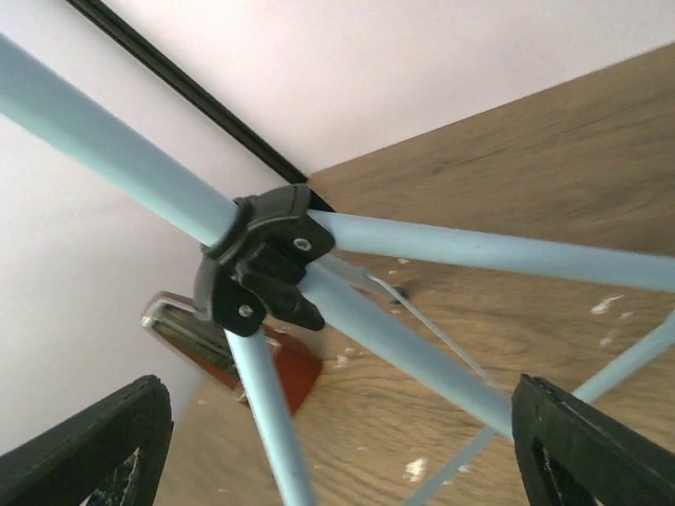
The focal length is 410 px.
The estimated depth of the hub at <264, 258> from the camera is 140 mm.
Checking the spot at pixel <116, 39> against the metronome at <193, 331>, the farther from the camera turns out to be the spot at pixel <116, 39>.
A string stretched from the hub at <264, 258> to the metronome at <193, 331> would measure 341 mm.
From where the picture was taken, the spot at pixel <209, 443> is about 590 mm away.
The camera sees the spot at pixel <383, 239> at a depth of 147 mm.
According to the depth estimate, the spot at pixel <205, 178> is 820 mm from the camera.
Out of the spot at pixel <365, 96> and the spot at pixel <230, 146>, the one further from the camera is the spot at pixel <230, 146>.
